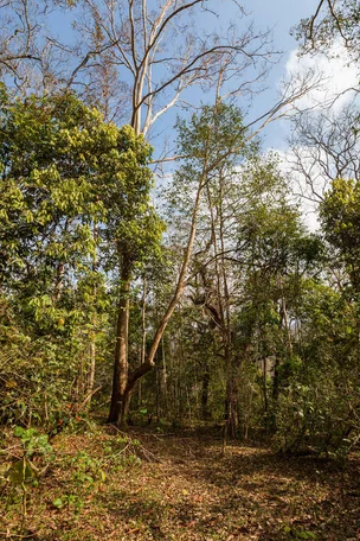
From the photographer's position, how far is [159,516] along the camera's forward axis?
4159 millimetres

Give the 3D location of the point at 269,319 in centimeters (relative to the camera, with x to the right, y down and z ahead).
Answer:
(271, 145, 894)

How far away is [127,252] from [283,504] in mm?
5575

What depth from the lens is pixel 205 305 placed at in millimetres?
9988

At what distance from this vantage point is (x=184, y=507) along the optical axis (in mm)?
4464

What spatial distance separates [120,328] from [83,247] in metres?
3.72

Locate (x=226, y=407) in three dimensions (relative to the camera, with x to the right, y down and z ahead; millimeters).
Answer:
(1518, 4312, 9708)

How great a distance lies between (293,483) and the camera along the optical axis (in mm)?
5198

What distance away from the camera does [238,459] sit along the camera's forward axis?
6.86m

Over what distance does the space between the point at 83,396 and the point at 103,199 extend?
396 cm

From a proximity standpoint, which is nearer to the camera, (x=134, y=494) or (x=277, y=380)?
(x=134, y=494)

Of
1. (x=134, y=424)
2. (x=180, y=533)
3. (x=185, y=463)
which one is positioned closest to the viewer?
(x=180, y=533)

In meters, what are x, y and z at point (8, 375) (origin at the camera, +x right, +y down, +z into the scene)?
(-2.17, 1.32, 4.02)

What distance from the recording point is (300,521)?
13.0 feet

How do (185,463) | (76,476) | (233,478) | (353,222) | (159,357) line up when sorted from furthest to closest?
(159,357), (353,222), (185,463), (233,478), (76,476)

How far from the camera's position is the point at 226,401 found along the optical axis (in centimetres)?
984

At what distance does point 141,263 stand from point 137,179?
2.03 meters

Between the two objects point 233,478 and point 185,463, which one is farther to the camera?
point 185,463

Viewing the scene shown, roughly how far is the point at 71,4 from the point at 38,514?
7646 millimetres

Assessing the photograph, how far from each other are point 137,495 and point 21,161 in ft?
19.4

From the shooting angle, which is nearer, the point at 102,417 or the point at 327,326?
the point at 327,326

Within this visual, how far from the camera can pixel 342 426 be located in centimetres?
520

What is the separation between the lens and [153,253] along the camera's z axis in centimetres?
744
